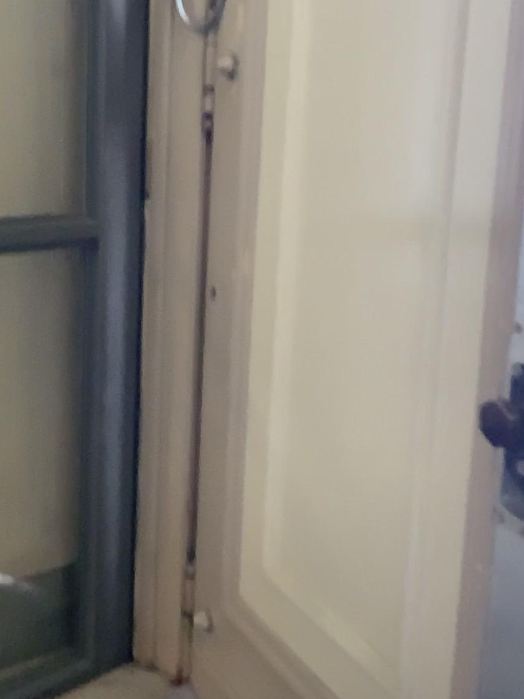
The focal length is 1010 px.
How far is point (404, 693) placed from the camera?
176 cm

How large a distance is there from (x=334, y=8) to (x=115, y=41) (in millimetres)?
636

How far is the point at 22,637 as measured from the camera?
2.64 meters

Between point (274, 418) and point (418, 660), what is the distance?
563 mm

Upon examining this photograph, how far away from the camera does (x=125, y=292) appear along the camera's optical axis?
235cm

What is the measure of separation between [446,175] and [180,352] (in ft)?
3.31

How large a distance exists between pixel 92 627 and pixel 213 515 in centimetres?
51

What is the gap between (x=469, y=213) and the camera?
1506 millimetres

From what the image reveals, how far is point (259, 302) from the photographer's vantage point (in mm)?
2049

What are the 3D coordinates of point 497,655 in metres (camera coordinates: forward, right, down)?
(1.53, 0.34, 0.44)

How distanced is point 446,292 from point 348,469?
1.44 feet

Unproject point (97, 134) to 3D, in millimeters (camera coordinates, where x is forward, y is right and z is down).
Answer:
(2279, -380, -496)

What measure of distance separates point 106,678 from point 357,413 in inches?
46.1

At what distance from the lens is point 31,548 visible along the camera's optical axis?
2647mm

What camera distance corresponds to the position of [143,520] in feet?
8.49

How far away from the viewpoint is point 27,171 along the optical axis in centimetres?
237

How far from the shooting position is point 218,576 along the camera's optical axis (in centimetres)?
237

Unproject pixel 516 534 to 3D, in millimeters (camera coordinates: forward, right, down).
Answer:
(1478, 356, 258)
